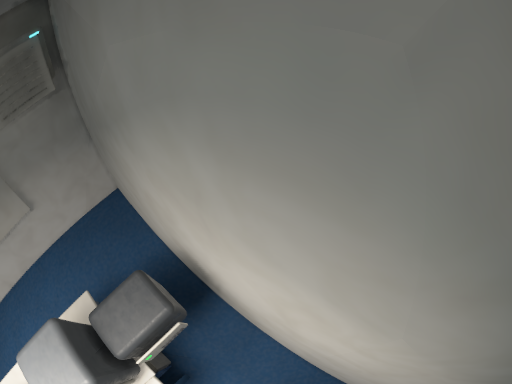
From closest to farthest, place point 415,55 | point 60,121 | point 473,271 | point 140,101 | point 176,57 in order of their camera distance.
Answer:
1. point 415,55
2. point 473,271
3. point 176,57
4. point 140,101
5. point 60,121

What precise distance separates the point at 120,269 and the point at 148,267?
1.347ft

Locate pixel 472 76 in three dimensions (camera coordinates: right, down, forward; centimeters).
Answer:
(17.6, -9.4, 9.3)

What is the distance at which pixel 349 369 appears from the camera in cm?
101.3

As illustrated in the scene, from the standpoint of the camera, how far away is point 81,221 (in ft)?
8.457

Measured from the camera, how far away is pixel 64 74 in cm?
140.8

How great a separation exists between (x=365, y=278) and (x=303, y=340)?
1082 millimetres

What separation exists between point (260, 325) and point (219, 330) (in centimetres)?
56.7

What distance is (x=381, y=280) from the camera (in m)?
0.322

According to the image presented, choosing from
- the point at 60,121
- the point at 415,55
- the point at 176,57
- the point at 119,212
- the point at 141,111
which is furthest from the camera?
the point at 119,212

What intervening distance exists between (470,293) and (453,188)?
8.20 inches

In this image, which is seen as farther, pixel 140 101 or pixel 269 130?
pixel 140 101

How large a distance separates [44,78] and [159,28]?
2.076m

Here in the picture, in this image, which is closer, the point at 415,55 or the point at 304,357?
the point at 415,55

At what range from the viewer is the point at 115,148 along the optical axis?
1201 mm

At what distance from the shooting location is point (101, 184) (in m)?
2.702

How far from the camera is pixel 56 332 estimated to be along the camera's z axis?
610mm

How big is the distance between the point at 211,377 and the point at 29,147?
3.282 metres

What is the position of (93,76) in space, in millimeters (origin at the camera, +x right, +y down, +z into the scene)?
(-767, -545, 715)

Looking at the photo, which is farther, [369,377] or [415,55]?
[369,377]

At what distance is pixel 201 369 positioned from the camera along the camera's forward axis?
1767mm

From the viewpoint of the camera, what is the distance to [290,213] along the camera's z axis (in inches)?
15.03

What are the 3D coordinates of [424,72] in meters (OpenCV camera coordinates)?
(0.143, -0.102, 0.124)
